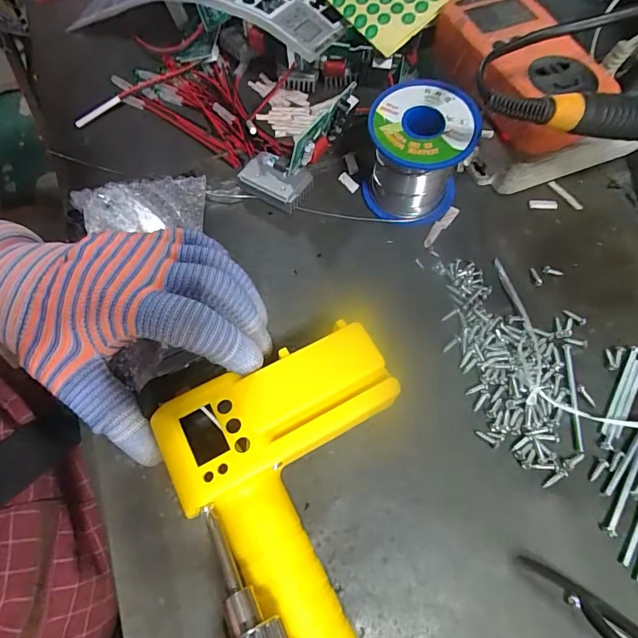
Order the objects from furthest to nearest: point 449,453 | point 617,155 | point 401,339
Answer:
point 617,155 > point 401,339 > point 449,453

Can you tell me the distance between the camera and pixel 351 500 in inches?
8.81

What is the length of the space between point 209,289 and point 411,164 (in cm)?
13.6

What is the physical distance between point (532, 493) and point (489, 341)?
3.43 inches

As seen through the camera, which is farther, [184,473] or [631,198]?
[631,198]

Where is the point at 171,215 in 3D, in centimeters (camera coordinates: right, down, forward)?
(-9.8, -6.9, 27.7)

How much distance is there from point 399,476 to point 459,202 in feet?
0.636

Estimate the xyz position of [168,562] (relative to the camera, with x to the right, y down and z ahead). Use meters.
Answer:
(-0.076, 0.123, 0.210)

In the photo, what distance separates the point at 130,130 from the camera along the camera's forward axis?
334mm

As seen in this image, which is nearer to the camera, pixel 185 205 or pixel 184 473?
pixel 184 473

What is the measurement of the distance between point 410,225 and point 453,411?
132mm

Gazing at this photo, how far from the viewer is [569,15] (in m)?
0.424

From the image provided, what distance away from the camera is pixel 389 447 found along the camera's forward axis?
234 millimetres

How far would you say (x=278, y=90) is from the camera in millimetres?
341

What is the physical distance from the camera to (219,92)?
34.1 cm

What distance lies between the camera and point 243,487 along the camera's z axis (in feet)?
0.599

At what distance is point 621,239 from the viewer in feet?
0.971

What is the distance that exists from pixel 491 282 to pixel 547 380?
7.0 cm

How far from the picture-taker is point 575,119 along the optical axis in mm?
197

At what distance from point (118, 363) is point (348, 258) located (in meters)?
0.156

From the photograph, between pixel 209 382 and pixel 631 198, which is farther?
pixel 631 198

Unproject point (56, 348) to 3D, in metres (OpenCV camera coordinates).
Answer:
(-0.123, 0.014, 0.195)

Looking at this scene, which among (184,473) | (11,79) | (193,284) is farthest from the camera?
(11,79)
